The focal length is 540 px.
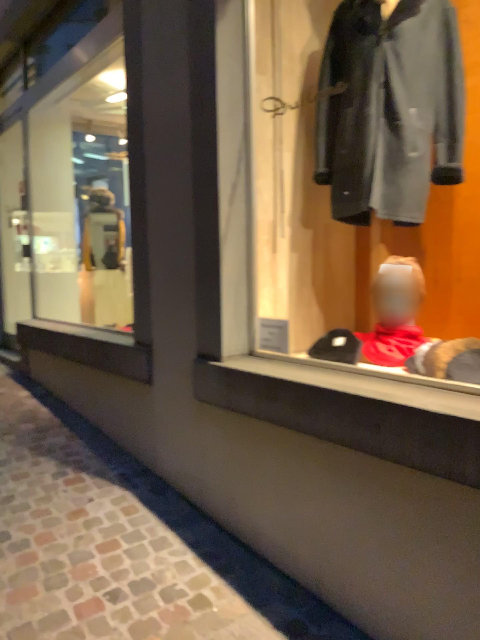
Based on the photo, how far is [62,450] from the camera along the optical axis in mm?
2971

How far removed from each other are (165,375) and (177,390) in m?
0.11

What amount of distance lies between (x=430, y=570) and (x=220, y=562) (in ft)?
2.74

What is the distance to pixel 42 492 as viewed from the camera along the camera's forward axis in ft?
8.22

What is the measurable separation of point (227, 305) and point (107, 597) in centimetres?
114

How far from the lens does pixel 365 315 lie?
2.50 meters

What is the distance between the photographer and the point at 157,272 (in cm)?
252

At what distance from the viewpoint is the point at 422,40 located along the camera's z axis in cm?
212

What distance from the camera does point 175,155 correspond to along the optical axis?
2389mm

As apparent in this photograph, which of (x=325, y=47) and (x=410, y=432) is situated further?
(x=325, y=47)

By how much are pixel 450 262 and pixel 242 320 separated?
0.95 metres

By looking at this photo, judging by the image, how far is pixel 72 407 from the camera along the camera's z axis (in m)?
3.68

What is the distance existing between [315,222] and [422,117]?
673 millimetres

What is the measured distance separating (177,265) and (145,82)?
0.92m

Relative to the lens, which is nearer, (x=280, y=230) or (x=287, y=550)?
(x=287, y=550)

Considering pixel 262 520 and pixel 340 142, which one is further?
pixel 340 142

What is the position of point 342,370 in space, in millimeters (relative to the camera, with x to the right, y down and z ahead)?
(353, 194, 1830)

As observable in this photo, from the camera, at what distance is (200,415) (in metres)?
2.36

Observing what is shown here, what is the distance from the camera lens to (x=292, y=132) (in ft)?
7.96

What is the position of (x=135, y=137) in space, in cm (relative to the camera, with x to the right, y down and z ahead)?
(-52, -87, 268)

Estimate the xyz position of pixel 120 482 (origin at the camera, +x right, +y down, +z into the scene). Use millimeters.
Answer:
(-577, 822, 2605)

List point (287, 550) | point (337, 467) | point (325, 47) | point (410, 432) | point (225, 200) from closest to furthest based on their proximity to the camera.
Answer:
point (410, 432) → point (337, 467) → point (287, 550) → point (225, 200) → point (325, 47)

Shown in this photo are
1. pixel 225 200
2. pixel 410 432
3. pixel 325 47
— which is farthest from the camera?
pixel 325 47
